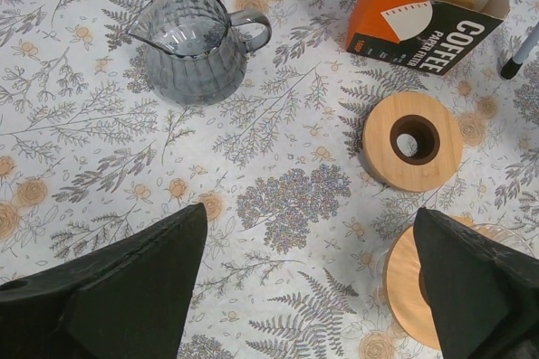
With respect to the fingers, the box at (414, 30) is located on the right.
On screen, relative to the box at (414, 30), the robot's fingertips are lower.
